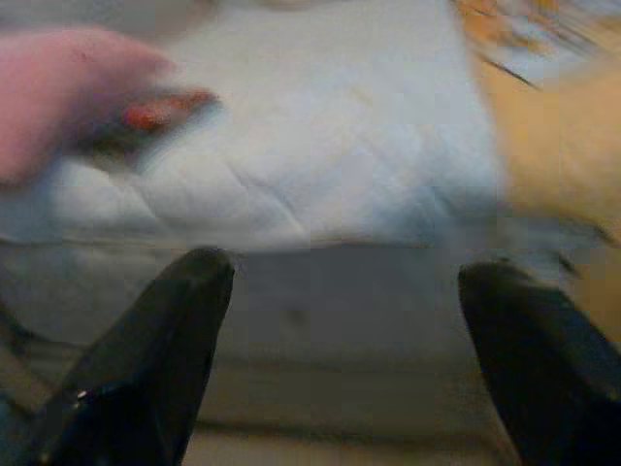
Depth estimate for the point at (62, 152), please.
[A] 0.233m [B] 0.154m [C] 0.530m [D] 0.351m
[C] 0.530m
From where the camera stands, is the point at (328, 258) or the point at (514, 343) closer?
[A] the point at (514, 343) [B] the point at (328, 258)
[A] the point at (514, 343)
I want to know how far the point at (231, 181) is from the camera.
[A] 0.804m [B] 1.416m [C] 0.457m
[C] 0.457m
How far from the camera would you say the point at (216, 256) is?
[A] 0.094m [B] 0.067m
[A] 0.094m
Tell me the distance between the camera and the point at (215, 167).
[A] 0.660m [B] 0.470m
[B] 0.470m
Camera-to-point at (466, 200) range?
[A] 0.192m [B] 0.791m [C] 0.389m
[C] 0.389m
